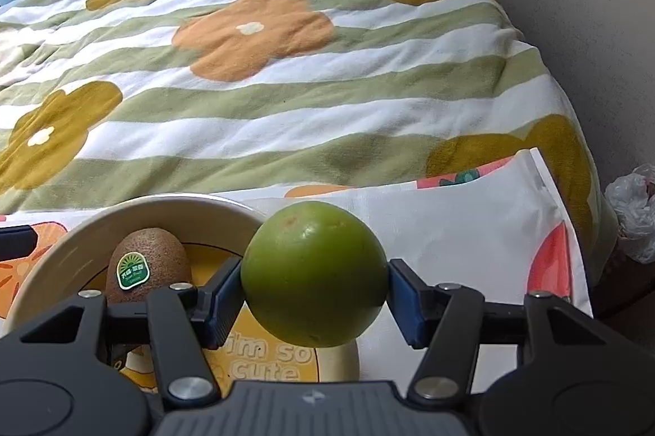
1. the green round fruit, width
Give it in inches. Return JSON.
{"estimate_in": 1.8}
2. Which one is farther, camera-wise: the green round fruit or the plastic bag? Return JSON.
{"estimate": "plastic bag"}
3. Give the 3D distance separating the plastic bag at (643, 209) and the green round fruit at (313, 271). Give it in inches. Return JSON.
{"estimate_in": 26.2}
